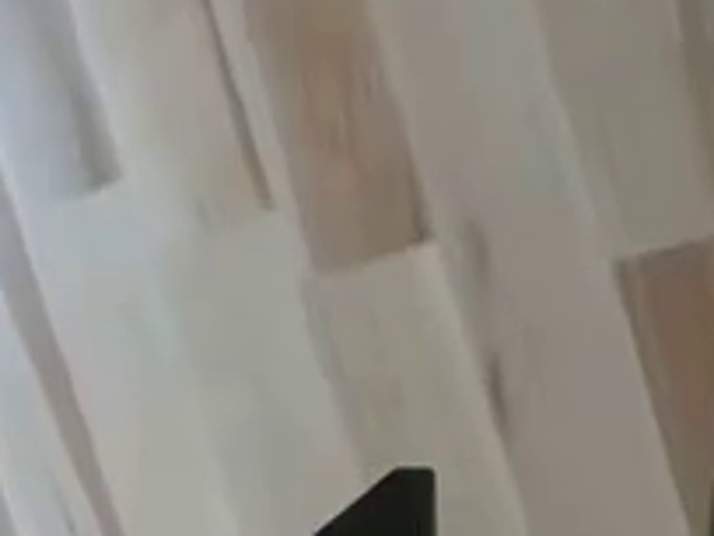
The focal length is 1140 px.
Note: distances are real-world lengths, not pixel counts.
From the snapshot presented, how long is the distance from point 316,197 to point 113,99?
71 mm

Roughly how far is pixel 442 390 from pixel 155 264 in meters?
0.097

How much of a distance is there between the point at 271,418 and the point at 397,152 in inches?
3.45

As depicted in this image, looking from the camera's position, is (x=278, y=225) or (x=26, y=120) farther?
(x=26, y=120)

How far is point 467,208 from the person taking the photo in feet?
0.973

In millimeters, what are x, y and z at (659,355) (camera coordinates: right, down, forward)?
(76, 22, 278)

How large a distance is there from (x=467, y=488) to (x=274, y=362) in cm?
6.7

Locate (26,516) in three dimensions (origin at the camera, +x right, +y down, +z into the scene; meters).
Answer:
(-0.108, 0.083, 0.383)

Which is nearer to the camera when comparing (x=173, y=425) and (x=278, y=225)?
(x=278, y=225)

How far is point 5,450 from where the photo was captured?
38.3 cm

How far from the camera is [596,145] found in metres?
0.278

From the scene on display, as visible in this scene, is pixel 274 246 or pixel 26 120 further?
pixel 26 120

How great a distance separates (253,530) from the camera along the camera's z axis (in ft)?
1.120

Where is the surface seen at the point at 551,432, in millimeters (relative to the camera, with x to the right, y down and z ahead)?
(52, 44, 294)

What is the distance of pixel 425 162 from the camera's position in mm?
300

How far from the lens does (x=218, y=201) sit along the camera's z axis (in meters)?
0.331

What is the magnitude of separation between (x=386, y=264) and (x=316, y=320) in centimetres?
2.8

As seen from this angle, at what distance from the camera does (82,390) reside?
364 mm

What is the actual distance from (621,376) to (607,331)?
1.2 cm

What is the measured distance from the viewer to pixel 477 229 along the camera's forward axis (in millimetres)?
296

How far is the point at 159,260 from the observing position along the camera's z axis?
13.54 inches
